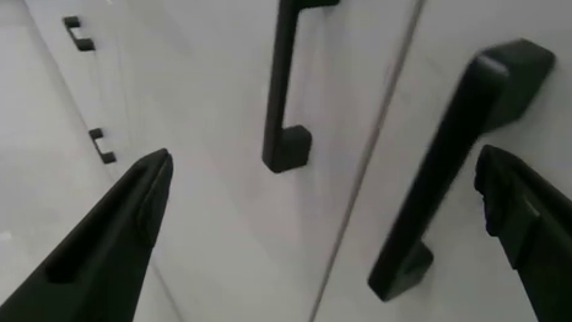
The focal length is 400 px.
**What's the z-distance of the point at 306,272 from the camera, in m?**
about 0.23 m

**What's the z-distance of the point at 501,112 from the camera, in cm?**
about 9 cm

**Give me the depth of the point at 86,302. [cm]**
about 7 cm

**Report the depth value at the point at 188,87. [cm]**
about 32 cm

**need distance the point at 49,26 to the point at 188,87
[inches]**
about 35 in

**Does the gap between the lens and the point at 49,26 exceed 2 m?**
no

